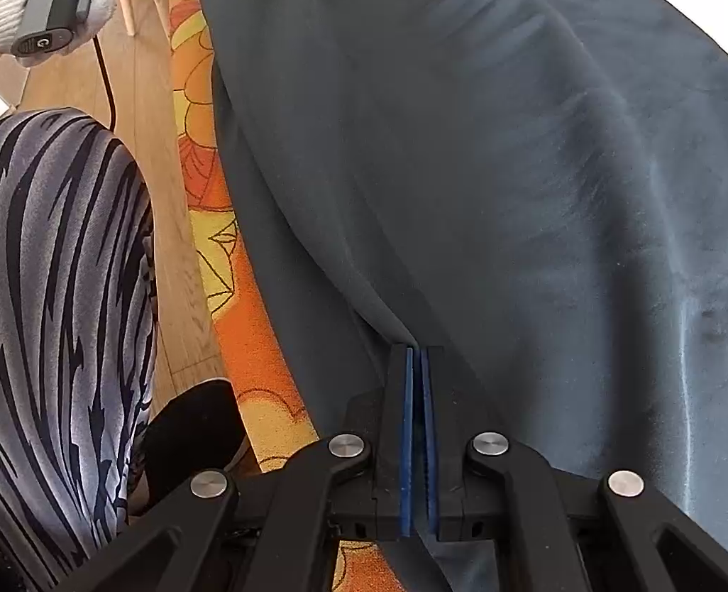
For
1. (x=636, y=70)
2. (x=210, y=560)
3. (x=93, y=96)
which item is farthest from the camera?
(x=93, y=96)

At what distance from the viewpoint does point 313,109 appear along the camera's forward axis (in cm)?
16.4

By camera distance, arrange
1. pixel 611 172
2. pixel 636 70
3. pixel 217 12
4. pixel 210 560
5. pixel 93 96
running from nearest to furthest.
pixel 210 560 → pixel 611 172 → pixel 636 70 → pixel 217 12 → pixel 93 96

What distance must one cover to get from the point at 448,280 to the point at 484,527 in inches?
3.37

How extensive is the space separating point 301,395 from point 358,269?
0.044 metres

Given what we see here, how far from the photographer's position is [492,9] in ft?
0.537

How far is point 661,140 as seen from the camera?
142 mm

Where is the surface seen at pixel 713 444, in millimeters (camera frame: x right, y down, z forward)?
(120, 57, 112)

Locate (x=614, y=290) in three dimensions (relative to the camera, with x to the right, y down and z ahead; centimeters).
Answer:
(8.0, 0.0, 12.5)

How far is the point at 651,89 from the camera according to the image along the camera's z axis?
0.490 feet

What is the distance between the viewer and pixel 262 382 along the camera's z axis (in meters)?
0.146

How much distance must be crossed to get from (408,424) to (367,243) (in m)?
0.073

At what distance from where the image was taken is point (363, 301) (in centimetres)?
13.5

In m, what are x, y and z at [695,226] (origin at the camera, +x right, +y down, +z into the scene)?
(0.125, -0.024, 0.132)

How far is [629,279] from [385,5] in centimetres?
16.4

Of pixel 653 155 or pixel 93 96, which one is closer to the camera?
pixel 653 155

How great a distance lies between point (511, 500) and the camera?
0.066 meters

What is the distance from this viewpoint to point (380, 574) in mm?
127

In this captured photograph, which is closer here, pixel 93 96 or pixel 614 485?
pixel 614 485

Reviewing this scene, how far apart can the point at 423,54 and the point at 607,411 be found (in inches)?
6.12

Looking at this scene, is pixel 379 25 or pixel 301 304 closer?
pixel 301 304

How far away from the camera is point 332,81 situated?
169 millimetres

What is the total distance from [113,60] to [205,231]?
1.265 metres
